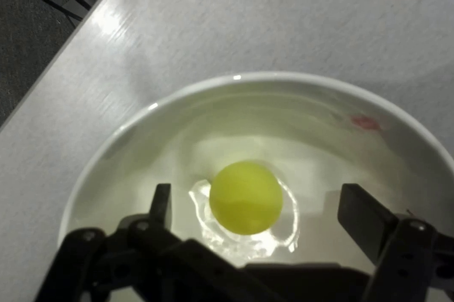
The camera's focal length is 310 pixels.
Does the white bowl @ (x=297, y=121) come before or after the image centre in a left-to-right scan?
=> After
Which way, left or right, should you tell someone standing behind the camera and facing the same way to turn so the white bowl @ (x=297, y=121) is straight ahead?
=> Right
